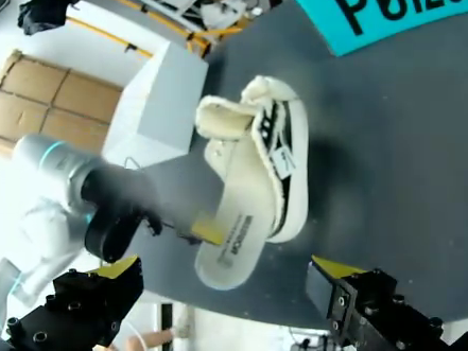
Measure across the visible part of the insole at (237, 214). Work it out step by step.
Real size ≈ 6.4 cm
Endpoints: (219, 208), (270, 225)
Apparent size = √((270 - 219)² + (225 - 208)²) = 54 px
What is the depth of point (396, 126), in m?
0.209
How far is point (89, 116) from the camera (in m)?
1.369
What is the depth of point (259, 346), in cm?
98.7
